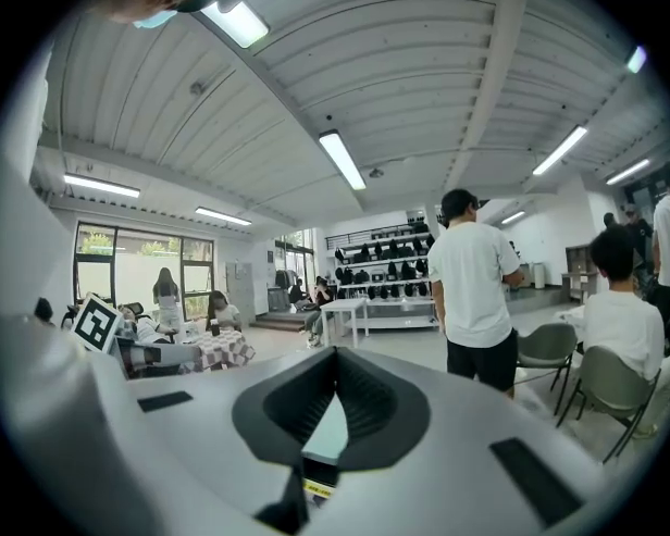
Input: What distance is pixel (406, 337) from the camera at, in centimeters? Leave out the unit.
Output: 271.9
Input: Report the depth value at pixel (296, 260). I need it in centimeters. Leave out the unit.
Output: 492.2
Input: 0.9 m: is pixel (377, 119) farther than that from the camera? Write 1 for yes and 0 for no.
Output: 1
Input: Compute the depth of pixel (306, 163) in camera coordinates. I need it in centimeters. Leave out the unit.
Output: 225.9
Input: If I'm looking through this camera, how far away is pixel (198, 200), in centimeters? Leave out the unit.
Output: 266.6
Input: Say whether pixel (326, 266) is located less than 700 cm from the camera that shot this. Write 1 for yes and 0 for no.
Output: 1
